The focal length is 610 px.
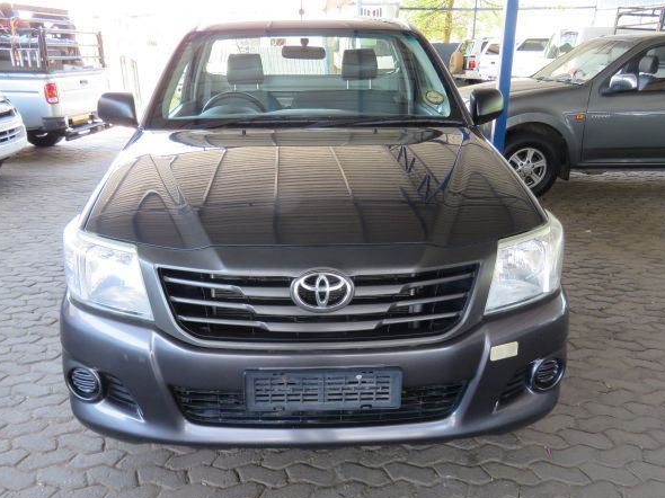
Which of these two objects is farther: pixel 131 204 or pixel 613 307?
pixel 613 307

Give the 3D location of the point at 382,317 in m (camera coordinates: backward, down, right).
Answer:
(-1.87, 0.21, 0.15)

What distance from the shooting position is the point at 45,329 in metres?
3.51

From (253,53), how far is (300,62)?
0.27 metres

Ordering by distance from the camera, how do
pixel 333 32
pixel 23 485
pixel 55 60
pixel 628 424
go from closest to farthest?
pixel 23 485 < pixel 628 424 < pixel 333 32 < pixel 55 60

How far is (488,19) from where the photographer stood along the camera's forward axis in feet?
97.9

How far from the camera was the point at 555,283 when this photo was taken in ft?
6.94

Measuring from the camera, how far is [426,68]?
3353 millimetres

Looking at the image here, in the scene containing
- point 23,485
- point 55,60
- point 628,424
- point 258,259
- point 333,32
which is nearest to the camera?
point 258,259

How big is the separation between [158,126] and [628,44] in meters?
5.50

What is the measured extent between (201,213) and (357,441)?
90 cm

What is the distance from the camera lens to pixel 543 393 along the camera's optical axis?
2.11m

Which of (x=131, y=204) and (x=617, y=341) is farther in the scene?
(x=617, y=341)

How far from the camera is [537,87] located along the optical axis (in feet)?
21.5

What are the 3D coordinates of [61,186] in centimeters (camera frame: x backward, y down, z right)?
(-705, -73, -316)

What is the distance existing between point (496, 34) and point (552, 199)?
23.3 m

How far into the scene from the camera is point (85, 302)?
1.99 meters

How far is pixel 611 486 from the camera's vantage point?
2328 millimetres

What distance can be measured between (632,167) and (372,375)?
18.6ft

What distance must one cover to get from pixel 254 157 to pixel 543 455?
1711mm

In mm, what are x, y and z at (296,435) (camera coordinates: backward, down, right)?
(-1900, 587, -112)

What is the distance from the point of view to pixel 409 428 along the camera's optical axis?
1942 millimetres

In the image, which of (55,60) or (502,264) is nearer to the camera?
(502,264)
